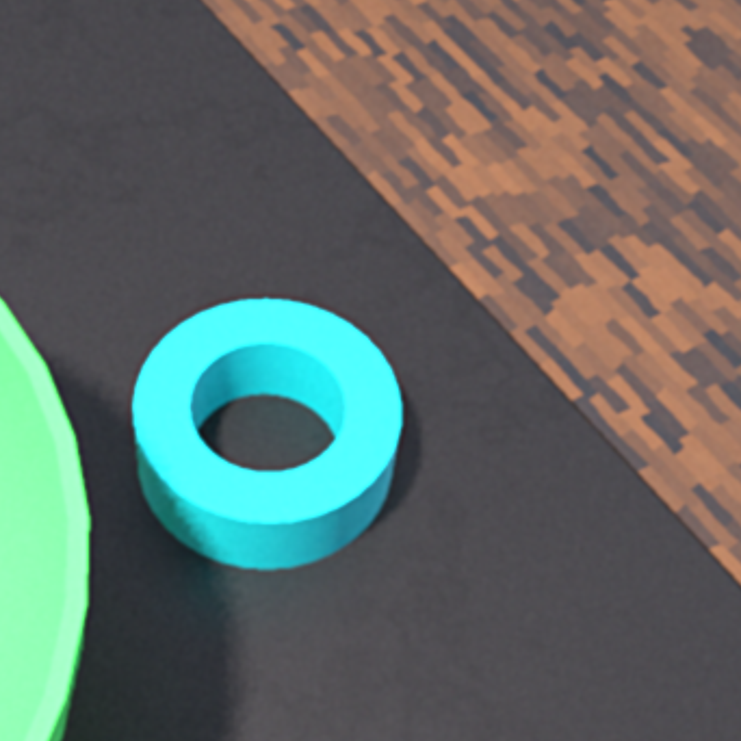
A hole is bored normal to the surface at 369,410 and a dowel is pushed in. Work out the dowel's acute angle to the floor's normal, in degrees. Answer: 0
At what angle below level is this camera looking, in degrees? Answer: 55
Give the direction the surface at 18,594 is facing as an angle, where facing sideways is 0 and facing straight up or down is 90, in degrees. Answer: 29
